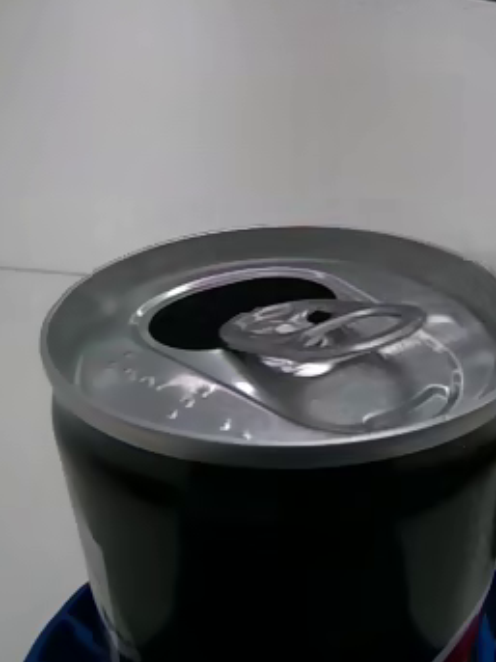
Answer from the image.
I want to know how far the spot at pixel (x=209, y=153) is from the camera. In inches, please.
Close to 16.4 inches.
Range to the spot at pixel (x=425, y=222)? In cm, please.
Maybe 39.8 centimeters.
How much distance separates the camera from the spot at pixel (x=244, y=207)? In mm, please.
Around 377 millimeters.
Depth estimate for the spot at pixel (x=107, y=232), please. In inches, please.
Roughly 13.3 inches.
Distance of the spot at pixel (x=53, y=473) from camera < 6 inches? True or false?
False
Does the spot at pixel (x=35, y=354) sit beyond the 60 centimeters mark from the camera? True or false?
False
